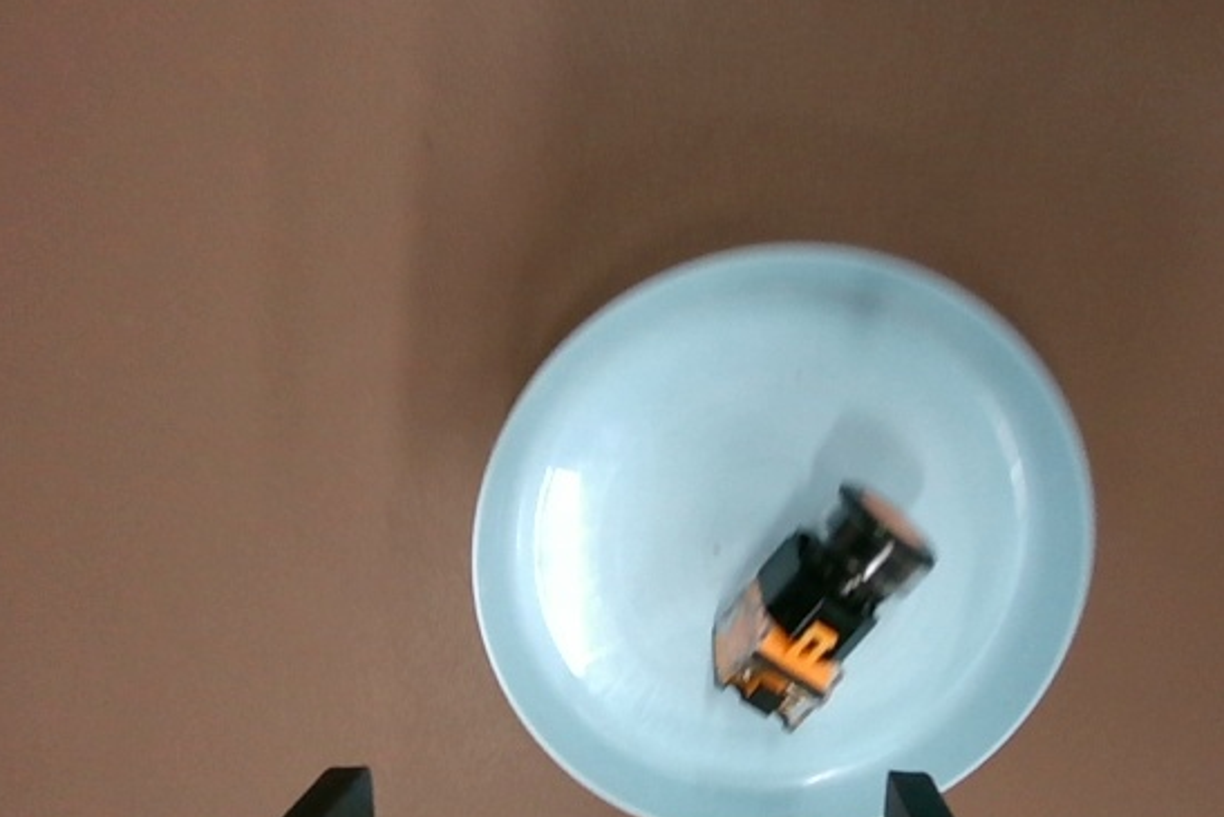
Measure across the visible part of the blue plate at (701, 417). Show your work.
True size: about 18.4 cm
Edge pixels: (502, 681), (1061, 402)
Apparent size = sqrt((1061 - 502)^2 + (681 - 402)^2) = 625 px
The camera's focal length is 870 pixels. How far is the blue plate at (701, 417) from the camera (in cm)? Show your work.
Distance = focal length * true size / apparent size = 870 * 18.4 / 625 = 25.6 cm
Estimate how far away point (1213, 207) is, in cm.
25.7
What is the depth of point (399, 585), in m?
0.27
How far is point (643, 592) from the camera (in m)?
0.27
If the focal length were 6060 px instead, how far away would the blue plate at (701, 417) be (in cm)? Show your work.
Distance = focal length * true size / apparent size = 6060 * 18.4 / 625 = 178.4 cm
